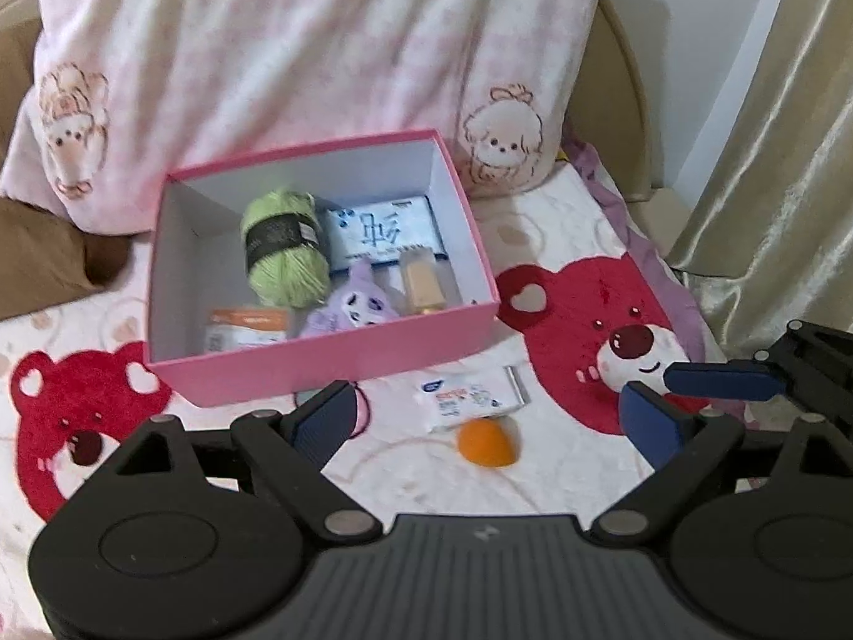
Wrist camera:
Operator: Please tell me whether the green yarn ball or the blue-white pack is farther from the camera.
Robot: the blue-white pack
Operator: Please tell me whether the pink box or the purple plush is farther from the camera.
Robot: the purple plush
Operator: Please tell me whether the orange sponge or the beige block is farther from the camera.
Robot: the beige block
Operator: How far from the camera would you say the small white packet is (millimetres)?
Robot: approx. 394mm
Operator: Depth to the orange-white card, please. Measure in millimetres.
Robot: approx. 377mm
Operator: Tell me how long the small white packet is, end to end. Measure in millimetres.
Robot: approx. 95mm
